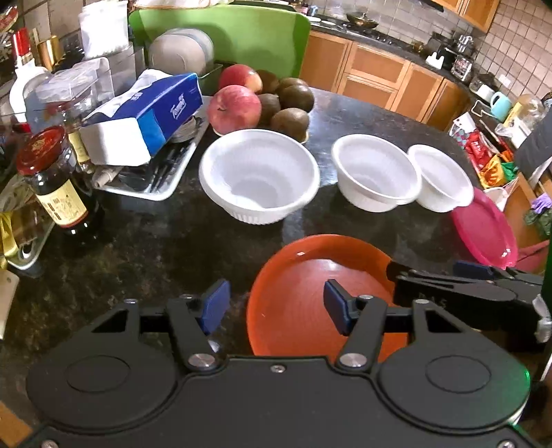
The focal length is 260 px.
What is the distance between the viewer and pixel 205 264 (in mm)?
273

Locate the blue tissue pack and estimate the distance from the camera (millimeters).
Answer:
(157, 110), 259 millimeters

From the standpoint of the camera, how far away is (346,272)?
0.290 m

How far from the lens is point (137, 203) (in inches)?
11.96

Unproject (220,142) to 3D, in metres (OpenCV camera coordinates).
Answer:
(-0.068, -0.098, 0.291)

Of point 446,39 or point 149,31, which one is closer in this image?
point 149,31

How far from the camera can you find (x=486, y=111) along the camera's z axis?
149.2 centimetres

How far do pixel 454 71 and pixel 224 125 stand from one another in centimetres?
281.4

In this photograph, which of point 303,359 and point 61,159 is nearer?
point 303,359

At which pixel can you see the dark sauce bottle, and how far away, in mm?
(62, 192), 196 mm

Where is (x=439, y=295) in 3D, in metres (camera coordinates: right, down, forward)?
(0.107, 0.046, 0.142)

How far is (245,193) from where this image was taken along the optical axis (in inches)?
13.01

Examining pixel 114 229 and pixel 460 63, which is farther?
pixel 460 63

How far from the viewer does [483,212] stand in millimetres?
412

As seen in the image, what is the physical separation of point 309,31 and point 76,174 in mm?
496

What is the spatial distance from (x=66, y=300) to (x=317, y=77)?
2.680m

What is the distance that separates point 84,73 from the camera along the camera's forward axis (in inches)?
8.74

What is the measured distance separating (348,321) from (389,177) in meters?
0.324

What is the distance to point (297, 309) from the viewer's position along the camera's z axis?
0.257 metres
